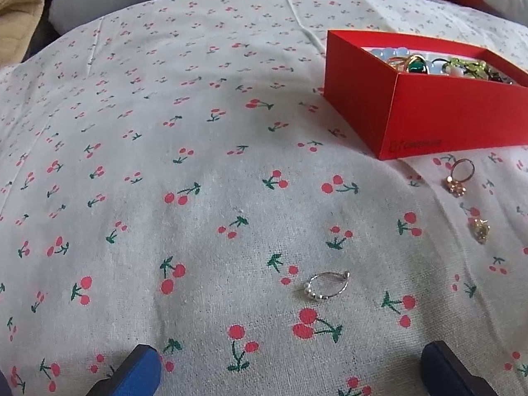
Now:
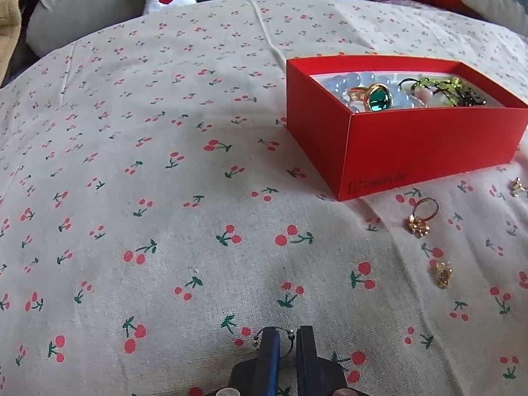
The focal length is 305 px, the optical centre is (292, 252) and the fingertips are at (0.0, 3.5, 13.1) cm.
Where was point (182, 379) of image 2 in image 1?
[223, 318]
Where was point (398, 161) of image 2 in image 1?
[436, 125]
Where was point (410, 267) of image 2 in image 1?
[453, 220]
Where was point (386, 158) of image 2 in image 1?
[426, 121]
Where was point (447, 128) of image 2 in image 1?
[480, 101]
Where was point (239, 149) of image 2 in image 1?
[280, 108]
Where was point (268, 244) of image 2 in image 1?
[314, 191]
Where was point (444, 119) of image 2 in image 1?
[478, 91]
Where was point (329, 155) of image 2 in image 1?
[370, 117]
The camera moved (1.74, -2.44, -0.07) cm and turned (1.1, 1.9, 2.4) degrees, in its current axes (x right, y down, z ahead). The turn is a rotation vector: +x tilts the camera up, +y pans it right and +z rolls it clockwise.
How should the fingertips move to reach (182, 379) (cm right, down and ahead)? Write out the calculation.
Match in image 1: (223, 318)
Lens distortion: too large to triangulate
Depth ≈ 11.3 cm
Right of the camera ≈ -4.6 cm
Down from the camera ≈ 5.3 cm
From the fingertips = (right, down, depth) - fingertips = (-4.6, 5.3, 11.3) - (0.0, 3.5, 13.1) = (-4.6, 1.8, -1.8) cm
Between the fingers? maybe
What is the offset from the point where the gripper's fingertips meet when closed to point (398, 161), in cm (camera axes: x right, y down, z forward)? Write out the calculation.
Match in image 1: (436, 125)
Lens distortion: too large to triangulate
Depth ≈ 16.5 cm
Right of the camera ≈ 6.2 cm
Down from the camera ≈ -5.3 cm
From the fingertips = (right, down, depth) - fingertips = (6.2, -5.3, 16.5) - (0.0, 3.5, 13.1) = (6.2, -8.8, 3.4) cm
Between the fingers? no
